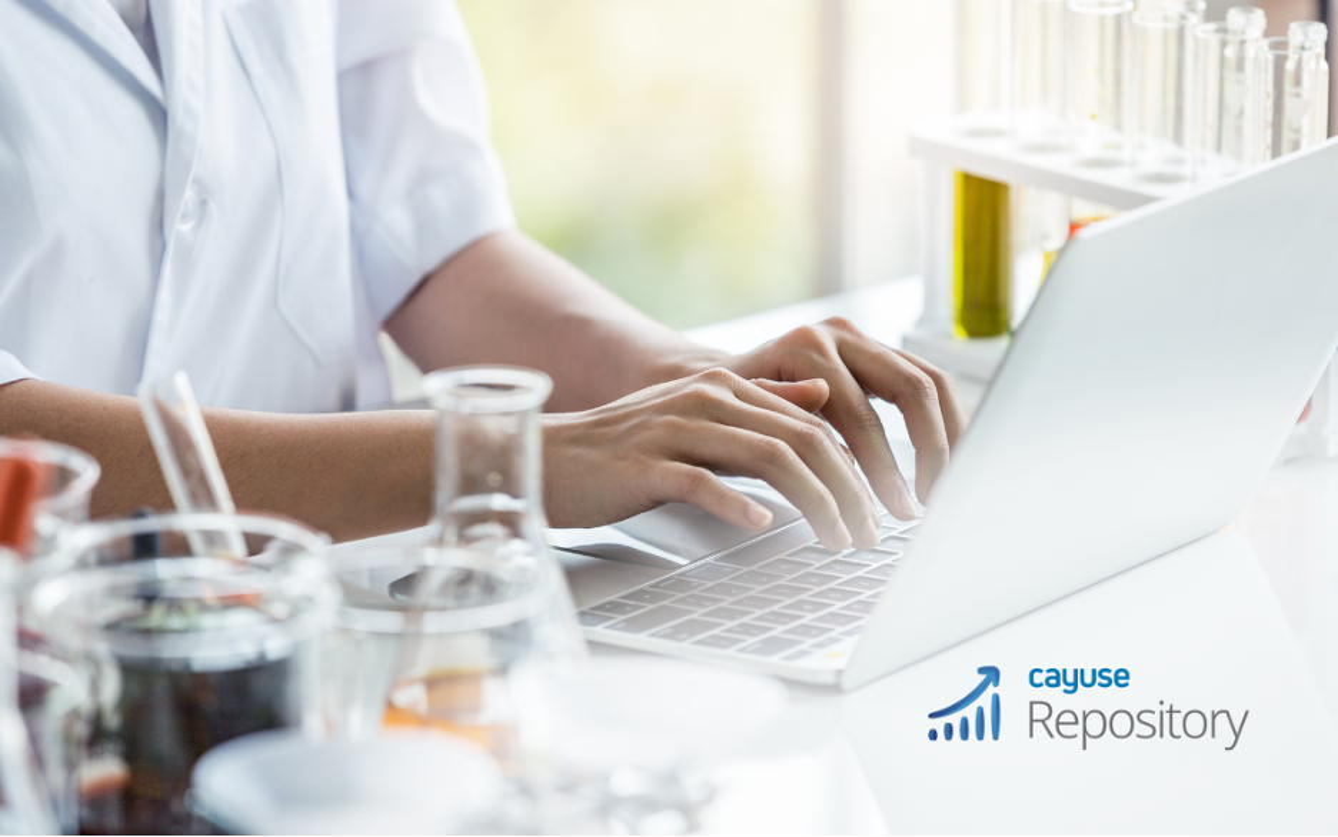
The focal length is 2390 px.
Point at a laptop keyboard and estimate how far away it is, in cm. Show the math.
Location: (762, 599)
Endpoints: (582, 624), (891, 576)
Span in the image = √((891 - 582)² + (624 - 576)²) = 313 px
True span ≈ 11.7 cm
Distance = focal length × true span / span in the image = 2390 × 11.7 / 313 = 89.3 cm
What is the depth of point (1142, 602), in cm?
92.5
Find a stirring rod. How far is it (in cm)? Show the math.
Location: (189, 460)
Endpoints: (157, 379), (225, 556)
Span in the image = √((225 - 157)² + (556 - 379)²) = 190 px
True span ≈ 5.9 cm
Distance = focal length × true span / span in the image = 2390 × 5.9 / 190 = 74.2 cm
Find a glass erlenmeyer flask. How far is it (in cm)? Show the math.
Location: (471, 582)
Endpoints: (453, 733), (491, 367)
Span in the image = √((491 - 453)² + (733 - 367)²) = 368 px
True span ≈ 10.6 cm
Distance = focal length × true span / span in the image = 2390 × 10.6 / 368 = 68.8 cm
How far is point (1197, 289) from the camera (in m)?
0.83
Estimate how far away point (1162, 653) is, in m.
0.88
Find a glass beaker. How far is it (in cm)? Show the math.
Location: (183, 652)
Endpoints: (86, 832), (255, 517)
Span in the image = √((255 - 86)² + (832 - 517)²) = 357 px
True span ≈ 10.0 cm
Distance = focal length × true span / span in the image = 2390 × 10.0 / 357 = 66.9 cm
